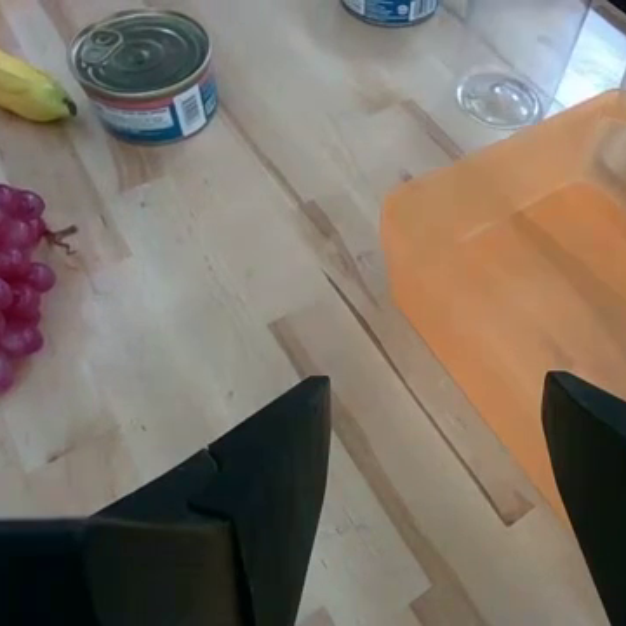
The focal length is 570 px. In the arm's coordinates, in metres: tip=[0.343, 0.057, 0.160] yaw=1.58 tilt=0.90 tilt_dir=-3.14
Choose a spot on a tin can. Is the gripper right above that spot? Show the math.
Tin can: pixel (141, 53)
Going straight down, the gripper lands at: (411, 545)
Error right in the picture ≈ -0.169 m
Error up in the picture ≈ 0.278 m
Picture right, in the arm's axes = (cos(yaw), sin(yaw)) = (cos(1.58), sin(1.58)) = (-0.009, 1.000)
Picture up, in the arm's axes = (-sin(yaw), cos(yaw)) = (-1.000, -0.009)
Move = error right × picture right + error up × picture up = -0.169 × (-0.009, 1.000) + 0.278 × (-1.000, -0.009) = (-0.276, -0.172) m
Target = tip + move = (0.343, 0.057) + (-0.276, -0.172) = (0.067, -0.115) m
Distance to move = √((-0.276)² + (-0.172)²) = 0.325 m
Lined up (within 0.02 m)? 0.325 ≥ 0.02, so no
